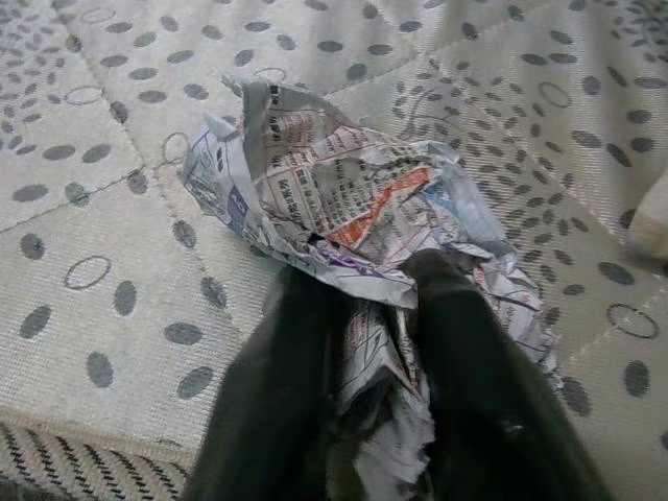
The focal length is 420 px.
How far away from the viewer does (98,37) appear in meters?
0.136

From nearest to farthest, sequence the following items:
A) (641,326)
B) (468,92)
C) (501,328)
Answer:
(501,328), (641,326), (468,92)

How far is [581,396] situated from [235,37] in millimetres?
138

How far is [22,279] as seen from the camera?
0.098m

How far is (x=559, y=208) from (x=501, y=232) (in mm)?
18

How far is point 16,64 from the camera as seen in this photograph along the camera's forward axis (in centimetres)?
13.0

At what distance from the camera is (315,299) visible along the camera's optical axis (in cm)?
8.0

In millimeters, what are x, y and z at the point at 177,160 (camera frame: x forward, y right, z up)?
(111, -41, 23)

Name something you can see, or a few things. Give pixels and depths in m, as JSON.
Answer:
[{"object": "crumpled printed newspaper", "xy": [355, 220], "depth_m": 0.103}]

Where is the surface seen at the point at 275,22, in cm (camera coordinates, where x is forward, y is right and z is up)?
(14.0, -1.9, 7.5)

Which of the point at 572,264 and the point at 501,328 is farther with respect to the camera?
the point at 572,264

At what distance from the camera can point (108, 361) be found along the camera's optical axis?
0.090 m

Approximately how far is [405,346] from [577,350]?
4.8cm

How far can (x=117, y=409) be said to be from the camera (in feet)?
0.281

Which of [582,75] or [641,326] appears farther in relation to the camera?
[582,75]

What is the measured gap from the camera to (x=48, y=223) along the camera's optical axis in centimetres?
10.5

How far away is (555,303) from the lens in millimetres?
98

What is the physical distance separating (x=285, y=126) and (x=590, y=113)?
0.309 ft
